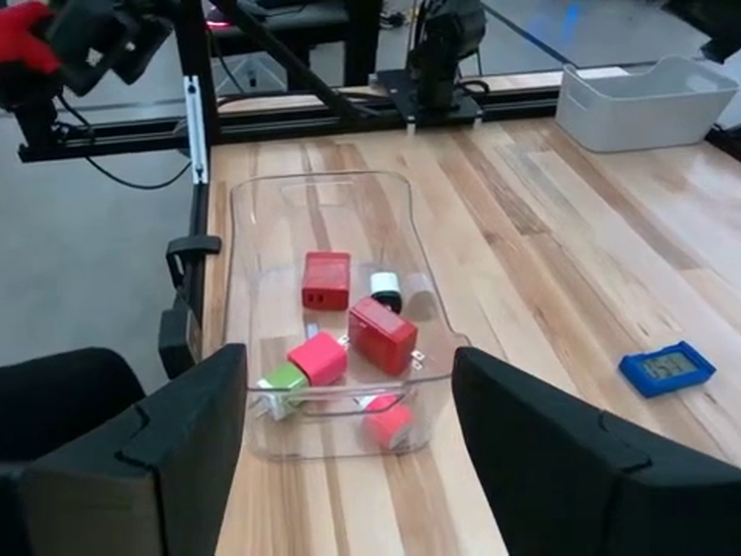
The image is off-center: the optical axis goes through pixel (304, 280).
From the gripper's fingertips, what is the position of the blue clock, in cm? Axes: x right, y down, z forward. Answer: (28.8, 5.6, 30.3)
